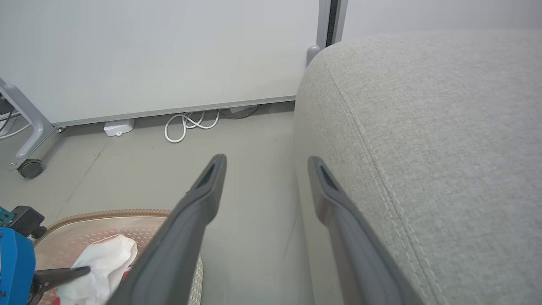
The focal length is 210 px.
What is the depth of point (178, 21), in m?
0.522
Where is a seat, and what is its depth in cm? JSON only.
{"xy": [444, 127], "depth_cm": 15.8}
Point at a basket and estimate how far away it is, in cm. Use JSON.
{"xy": [106, 213], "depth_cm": 34.9}
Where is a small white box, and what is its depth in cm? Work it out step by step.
Location: (118, 127)
Opposite edges: (104, 129), (133, 126)
Apparent span = √((133 − 104)² + (129 − 126)²) = 29 px
Physical span ≈ 9.9 cm
Distance from the camera = focal length × physical span ÷ apparent span = 210 × 9.9 ÷ 29 = 71.7 cm
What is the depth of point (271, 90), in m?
0.690
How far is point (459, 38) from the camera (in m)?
0.270
